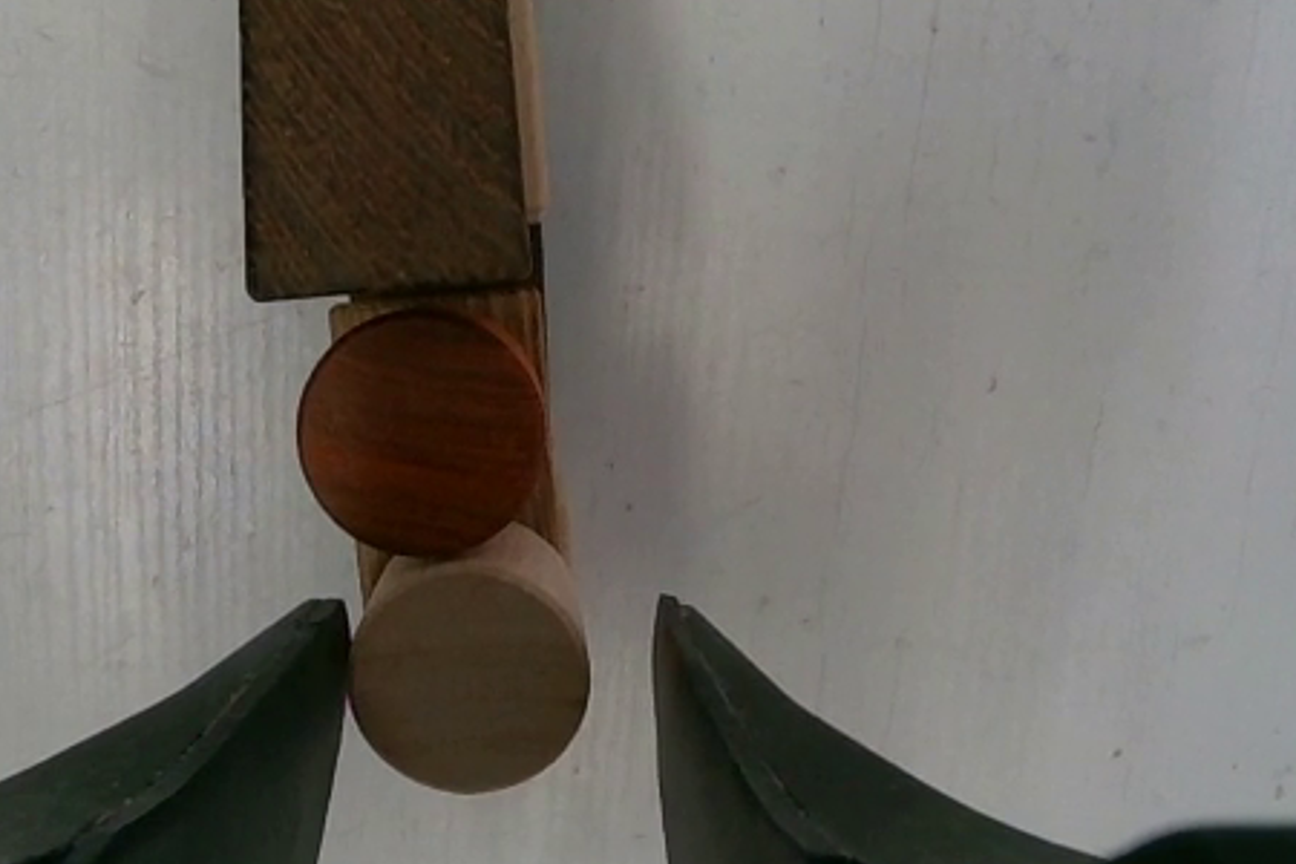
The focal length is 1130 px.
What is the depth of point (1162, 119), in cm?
19.7
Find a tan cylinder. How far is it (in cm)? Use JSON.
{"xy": [468, 660], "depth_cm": 13.7}
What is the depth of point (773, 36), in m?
0.194
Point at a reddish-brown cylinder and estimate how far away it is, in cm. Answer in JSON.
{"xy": [421, 430], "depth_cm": 13.1}
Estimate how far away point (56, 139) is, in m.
0.195
